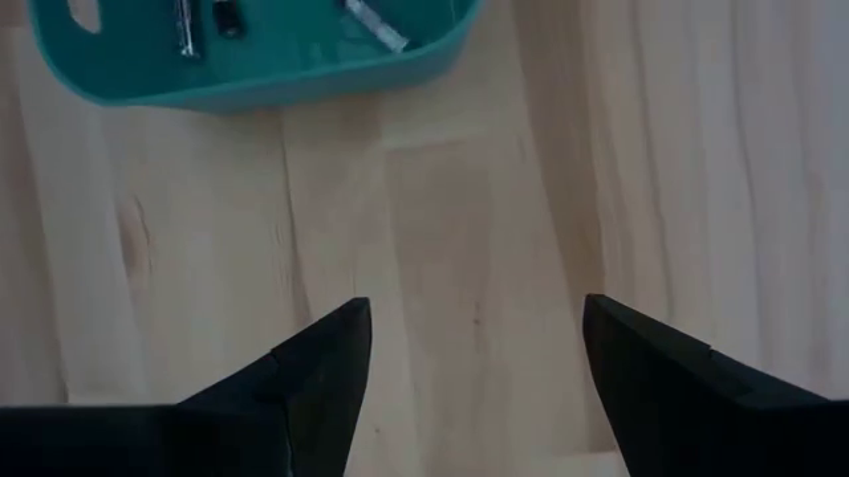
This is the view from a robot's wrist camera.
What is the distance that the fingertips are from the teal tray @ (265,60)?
160 mm
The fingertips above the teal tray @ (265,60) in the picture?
no
